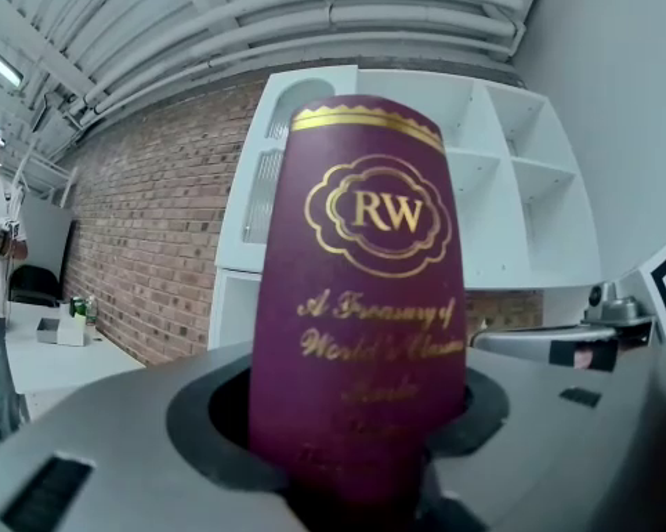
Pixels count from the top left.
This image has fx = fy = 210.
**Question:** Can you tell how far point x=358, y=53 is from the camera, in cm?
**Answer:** 87.3 centimeters

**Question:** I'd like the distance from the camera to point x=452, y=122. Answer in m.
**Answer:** 0.604 meters

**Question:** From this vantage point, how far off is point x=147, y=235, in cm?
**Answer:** 90.3 centimeters

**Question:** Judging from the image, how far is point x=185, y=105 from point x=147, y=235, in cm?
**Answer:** 96.0 centimeters

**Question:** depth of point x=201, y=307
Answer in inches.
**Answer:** 31.4 inches

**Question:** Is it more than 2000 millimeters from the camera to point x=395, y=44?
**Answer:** No

